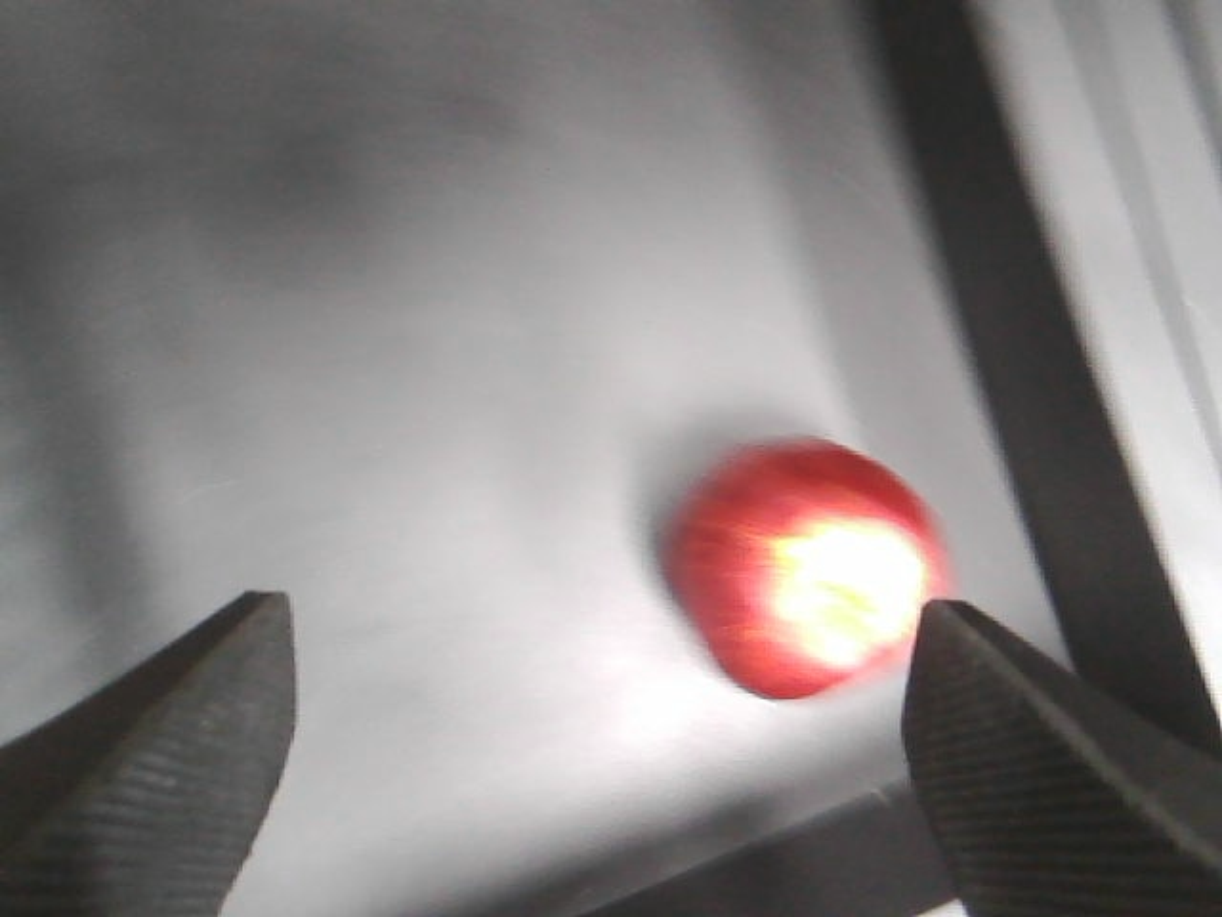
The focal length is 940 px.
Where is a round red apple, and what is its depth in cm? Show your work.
Pixel: (804, 554)
Endpoints: (686, 607), (927, 510)
Apparent span = sqrt((927 - 686)^2 + (607 - 510)^2) = 260 px
Real span: about 6.8 cm
Distance = focal length * real span / apparent span = 940 * 6.8 / 260 = 24.6 cm
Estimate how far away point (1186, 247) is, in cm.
26.0
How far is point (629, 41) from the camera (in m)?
0.32
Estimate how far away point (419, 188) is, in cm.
31.3
